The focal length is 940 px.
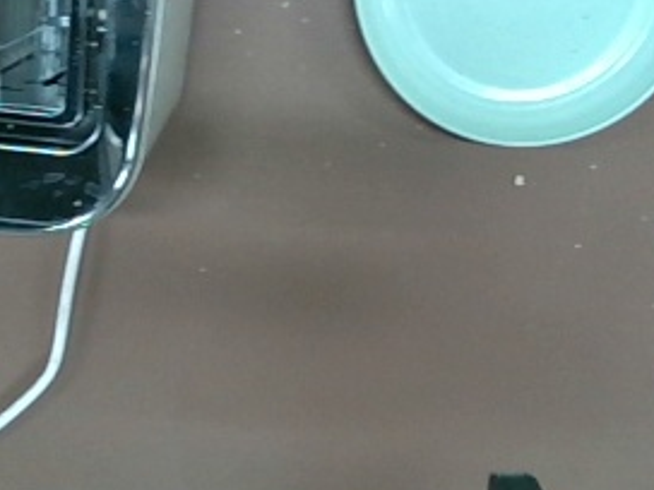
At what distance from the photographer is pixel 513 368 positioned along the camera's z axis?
2.029ft

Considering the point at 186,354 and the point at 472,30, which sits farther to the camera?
the point at 186,354

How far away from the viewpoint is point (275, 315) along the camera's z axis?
0.598m

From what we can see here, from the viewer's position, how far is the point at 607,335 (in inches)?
24.13

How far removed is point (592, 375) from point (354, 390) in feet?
0.504

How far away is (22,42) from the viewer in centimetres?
38.2

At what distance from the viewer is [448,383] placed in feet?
2.035

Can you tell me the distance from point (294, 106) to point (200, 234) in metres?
0.099

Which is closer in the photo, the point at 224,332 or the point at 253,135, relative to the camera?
the point at 253,135

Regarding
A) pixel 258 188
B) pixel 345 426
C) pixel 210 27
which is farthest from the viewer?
pixel 345 426

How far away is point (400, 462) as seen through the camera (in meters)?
0.639

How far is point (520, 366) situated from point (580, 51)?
206 millimetres

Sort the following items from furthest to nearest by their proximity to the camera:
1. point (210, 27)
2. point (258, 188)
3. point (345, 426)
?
1. point (345, 426)
2. point (258, 188)
3. point (210, 27)

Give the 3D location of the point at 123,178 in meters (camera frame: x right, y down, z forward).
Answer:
(-0.084, -0.028, 0.381)

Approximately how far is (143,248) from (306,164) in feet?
0.377

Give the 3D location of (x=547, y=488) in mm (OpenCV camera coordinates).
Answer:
(146, 161, 650)

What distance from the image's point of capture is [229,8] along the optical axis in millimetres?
530

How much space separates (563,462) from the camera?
2.112ft

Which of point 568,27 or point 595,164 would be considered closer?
point 568,27

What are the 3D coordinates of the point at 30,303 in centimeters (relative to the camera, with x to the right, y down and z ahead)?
(-18.8, 3.7, 58.8)

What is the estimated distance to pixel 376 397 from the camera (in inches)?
24.47

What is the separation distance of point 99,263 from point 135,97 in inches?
9.16

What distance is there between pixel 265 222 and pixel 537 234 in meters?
0.168
